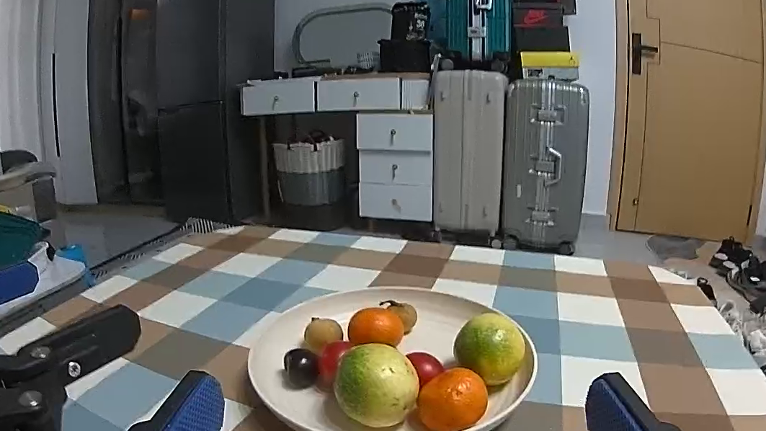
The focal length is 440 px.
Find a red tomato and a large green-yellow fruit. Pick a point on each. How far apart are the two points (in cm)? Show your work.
Red tomato: pixel (426, 365), depth ~ 27.3 cm
Large green-yellow fruit: pixel (490, 345), depth ~ 27.3 cm
Gap in the image plane ~ 4.2 cm
Depth gap = 27.3 - 27.3 = 0.0 cm
Straight-line distance = sqrt(gap in the image plane**2 + depth gap**2) = sqrt(4.2**2 + 0.0**2) = 4.2 cm
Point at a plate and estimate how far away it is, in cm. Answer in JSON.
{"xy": [313, 414], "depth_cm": 26.3}
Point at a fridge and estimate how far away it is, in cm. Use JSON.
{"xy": [213, 10], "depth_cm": 185.3}
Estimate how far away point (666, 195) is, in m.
2.063
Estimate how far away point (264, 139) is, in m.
2.146
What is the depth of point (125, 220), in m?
2.420
